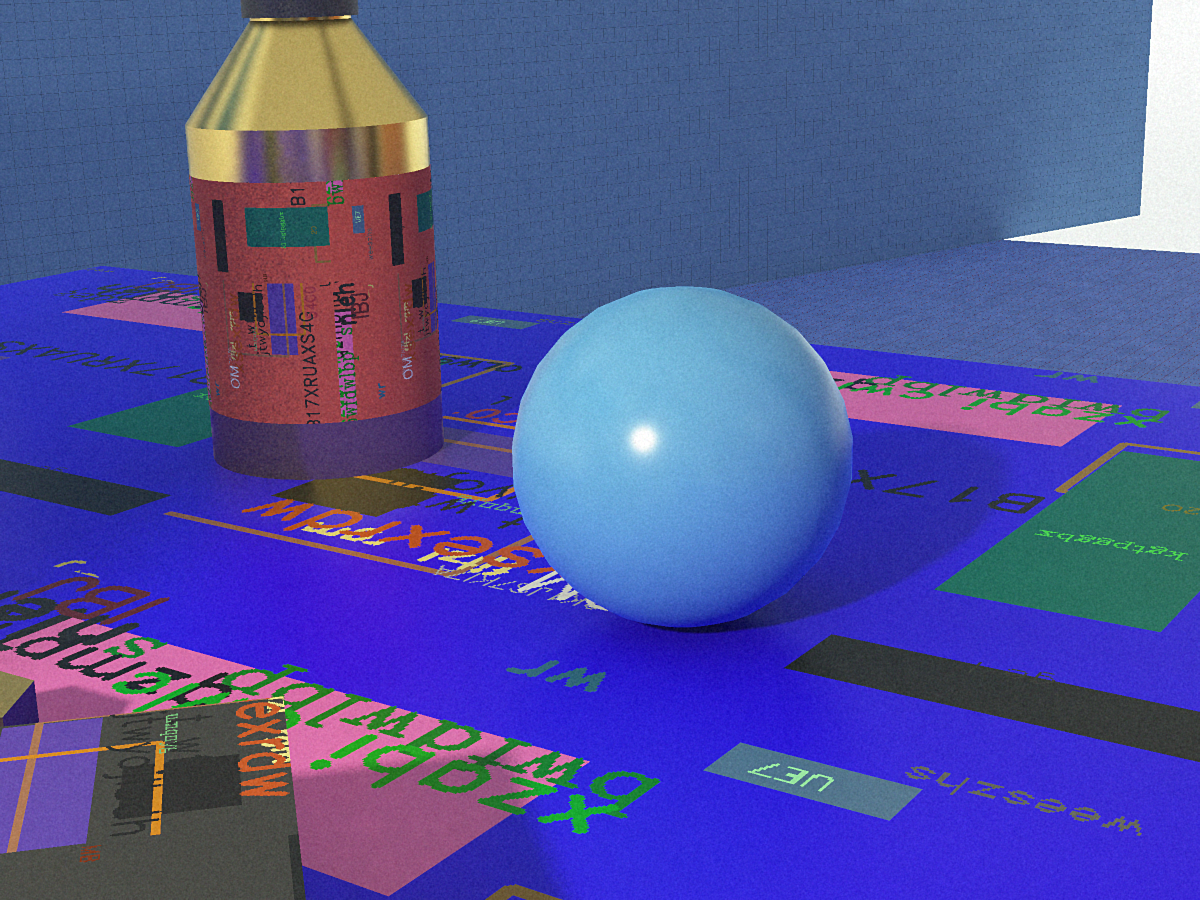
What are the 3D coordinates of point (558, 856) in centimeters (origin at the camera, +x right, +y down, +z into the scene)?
(-0.6, 6.0, 25.7)

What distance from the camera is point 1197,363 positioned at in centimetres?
337.0

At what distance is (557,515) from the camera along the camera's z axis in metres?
0.32

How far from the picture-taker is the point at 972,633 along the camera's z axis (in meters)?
0.34

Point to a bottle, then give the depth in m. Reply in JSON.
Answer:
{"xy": [315, 251], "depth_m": 0.435}

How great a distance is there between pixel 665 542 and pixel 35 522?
18.4cm

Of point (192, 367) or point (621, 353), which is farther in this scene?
point (192, 367)

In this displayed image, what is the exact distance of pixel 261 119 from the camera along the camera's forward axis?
42.9 cm

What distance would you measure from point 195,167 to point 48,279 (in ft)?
1.13

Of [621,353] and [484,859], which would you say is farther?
[621,353]

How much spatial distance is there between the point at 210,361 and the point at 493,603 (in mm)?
139

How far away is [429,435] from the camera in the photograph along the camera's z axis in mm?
468

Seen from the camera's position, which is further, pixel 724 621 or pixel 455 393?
pixel 455 393

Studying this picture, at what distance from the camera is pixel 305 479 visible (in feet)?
1.48

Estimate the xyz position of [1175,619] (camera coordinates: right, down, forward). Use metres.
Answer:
(0.113, 0.033, 0.342)

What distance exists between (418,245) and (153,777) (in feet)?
0.84

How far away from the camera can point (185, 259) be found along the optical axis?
3353 mm

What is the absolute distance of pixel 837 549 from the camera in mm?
388
